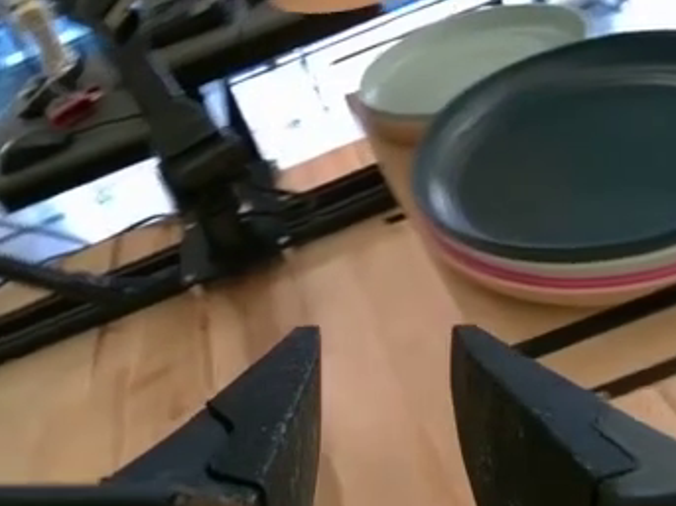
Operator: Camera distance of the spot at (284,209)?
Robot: roughly 71.7cm
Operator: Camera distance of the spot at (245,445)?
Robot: roughly 6.5cm
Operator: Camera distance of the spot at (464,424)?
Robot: roughly 9.9cm
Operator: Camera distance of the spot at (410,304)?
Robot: roughly 57.5cm
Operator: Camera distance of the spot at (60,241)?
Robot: roughly 85.9cm
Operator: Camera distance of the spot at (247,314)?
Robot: roughly 64.1cm
